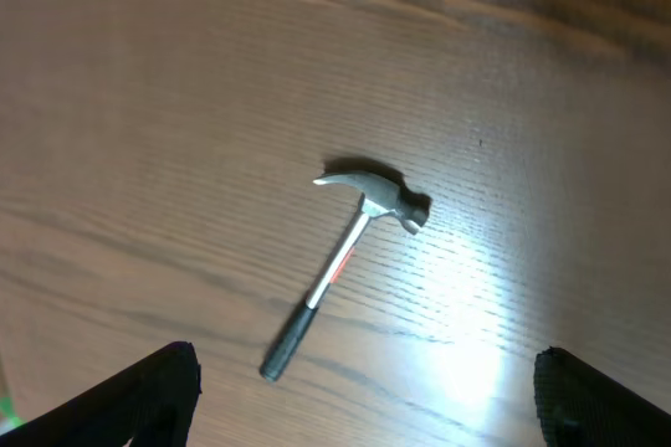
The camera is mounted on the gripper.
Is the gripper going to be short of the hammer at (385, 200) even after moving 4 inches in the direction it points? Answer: Yes.
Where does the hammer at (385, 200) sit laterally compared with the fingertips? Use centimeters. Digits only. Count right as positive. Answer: +1.1
